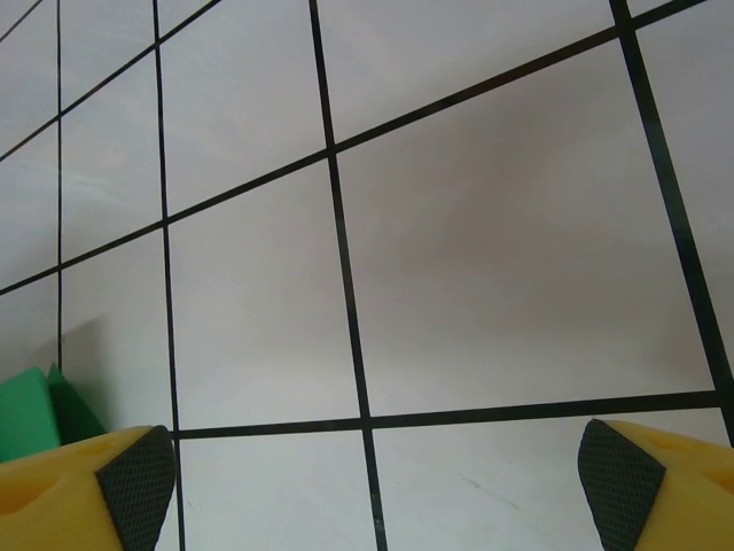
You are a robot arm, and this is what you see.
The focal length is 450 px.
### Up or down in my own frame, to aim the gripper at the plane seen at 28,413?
down

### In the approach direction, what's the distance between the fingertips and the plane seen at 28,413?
105 millimetres

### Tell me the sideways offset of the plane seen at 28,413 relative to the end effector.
175 millimetres left

